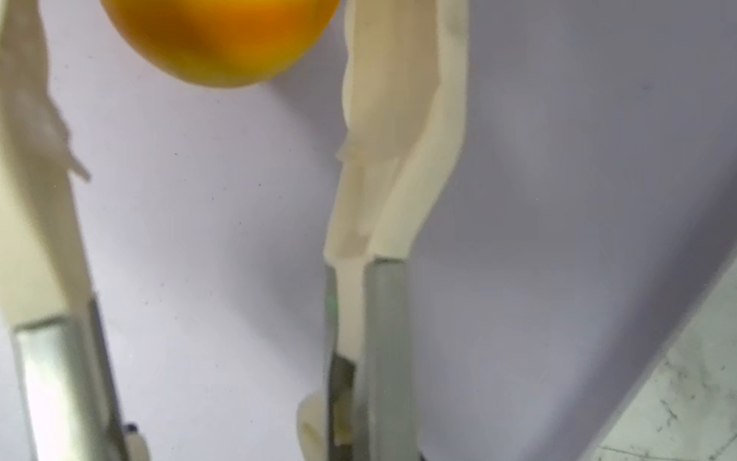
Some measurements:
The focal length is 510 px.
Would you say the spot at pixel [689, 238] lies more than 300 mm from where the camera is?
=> nope
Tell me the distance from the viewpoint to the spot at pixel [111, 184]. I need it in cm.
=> 11.4 cm
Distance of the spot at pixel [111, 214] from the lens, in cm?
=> 11.6 cm
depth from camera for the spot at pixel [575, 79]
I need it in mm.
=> 148 mm
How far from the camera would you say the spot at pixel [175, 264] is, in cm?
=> 12.5 cm
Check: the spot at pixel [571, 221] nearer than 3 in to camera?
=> nope
